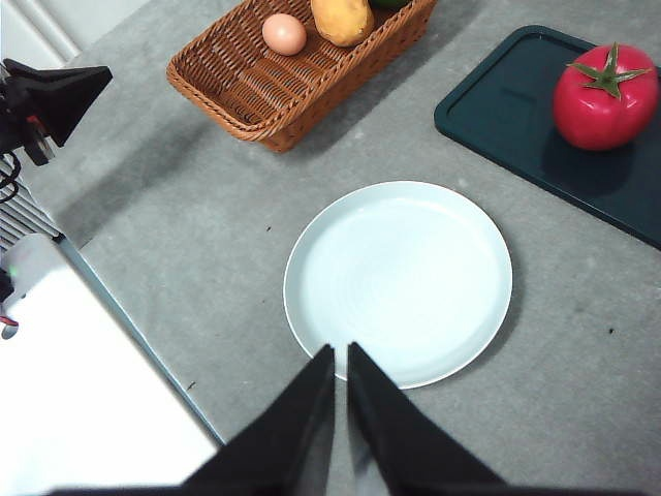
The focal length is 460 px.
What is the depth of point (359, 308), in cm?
38.5
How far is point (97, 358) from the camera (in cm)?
43.0
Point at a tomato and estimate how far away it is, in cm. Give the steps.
Location: (606, 92)
Endpoints: (605, 45), (605, 149)
Apparent size = 149 - 45 = 104 px
Physical size ~ 8.1 cm
Depth = focal length * physical size / apparent size = 460 * 8.1 / 104 = 35.8 cm
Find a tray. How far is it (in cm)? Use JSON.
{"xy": [497, 113], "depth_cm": 44.9}
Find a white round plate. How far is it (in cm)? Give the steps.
Location: (400, 271)
Endpoints: (287, 265), (508, 300)
Apparent size = sqrt((508 - 287)**2 + (300 - 265)**2) = 224 px
Physical size ~ 18.3 cm
Depth = focal length * physical size / apparent size = 460 * 18.3 / 224 = 37.6 cm
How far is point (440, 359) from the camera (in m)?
0.346
